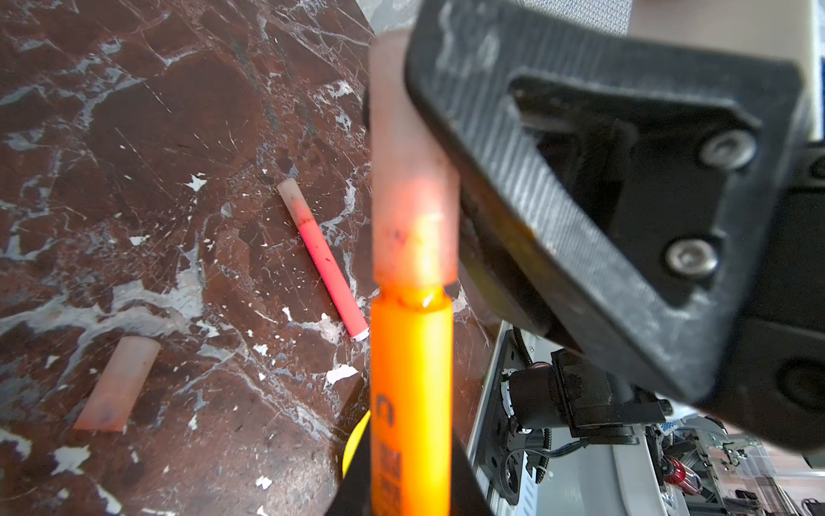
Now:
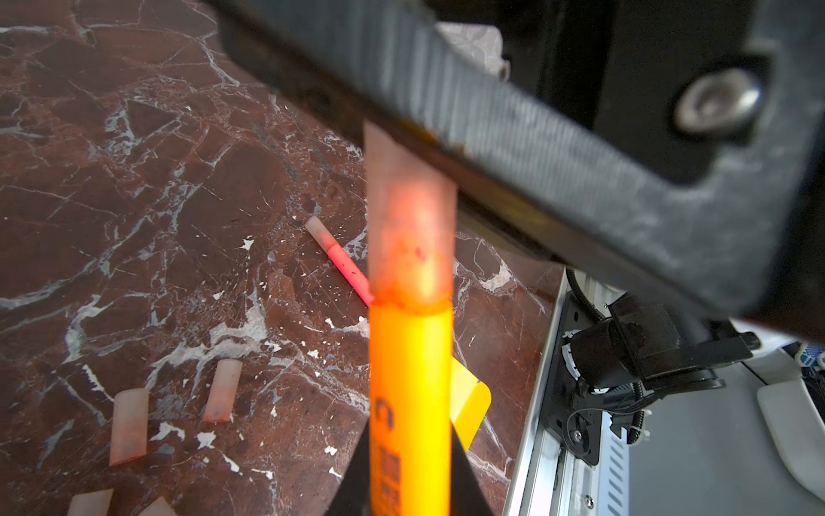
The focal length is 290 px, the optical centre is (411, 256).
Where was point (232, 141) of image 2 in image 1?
[200, 45]
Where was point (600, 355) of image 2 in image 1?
[535, 398]
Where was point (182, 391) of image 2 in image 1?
[42, 375]
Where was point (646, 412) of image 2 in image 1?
[551, 453]
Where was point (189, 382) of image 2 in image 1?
[60, 362]
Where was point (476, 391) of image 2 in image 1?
hidden
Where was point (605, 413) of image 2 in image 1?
[525, 452]
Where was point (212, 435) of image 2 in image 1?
[83, 452]
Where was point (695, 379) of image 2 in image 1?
[618, 434]
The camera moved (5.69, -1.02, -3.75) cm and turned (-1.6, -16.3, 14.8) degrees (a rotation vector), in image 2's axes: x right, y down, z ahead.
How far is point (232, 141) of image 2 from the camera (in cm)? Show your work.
Same point in image 1: (200, 45)
Lens distortion: small, but non-square pixels can throw off triangulation
Depth ≈ 30.7 cm
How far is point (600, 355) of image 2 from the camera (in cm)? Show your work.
Same point in image 1: (535, 398)
Lens distortion: small, but non-square pixels can throw off triangulation
Depth ≈ 30.6 cm
